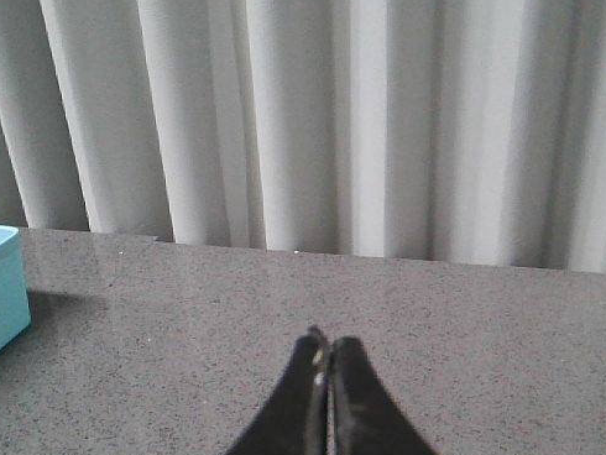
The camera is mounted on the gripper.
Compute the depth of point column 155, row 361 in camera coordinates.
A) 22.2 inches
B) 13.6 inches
A) 22.2 inches
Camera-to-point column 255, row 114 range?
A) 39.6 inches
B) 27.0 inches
B) 27.0 inches
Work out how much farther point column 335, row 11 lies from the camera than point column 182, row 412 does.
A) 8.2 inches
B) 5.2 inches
B) 5.2 inches
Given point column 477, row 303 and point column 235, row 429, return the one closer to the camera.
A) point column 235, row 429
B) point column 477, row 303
A) point column 235, row 429
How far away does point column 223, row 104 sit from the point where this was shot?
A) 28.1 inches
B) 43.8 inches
A) 28.1 inches
